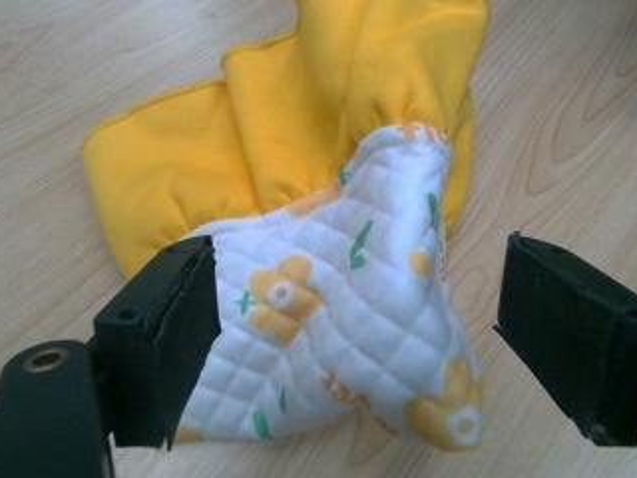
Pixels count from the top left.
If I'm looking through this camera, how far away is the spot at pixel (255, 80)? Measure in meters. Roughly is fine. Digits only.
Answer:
0.17
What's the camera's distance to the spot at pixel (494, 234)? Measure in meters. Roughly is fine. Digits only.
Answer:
0.20
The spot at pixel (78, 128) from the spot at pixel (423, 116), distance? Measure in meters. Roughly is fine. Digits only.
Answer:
0.18
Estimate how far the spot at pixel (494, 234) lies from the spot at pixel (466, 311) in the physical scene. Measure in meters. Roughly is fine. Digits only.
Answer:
0.04
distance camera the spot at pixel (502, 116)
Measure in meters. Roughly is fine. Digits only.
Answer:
0.24
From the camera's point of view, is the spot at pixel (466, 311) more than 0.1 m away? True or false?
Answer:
true
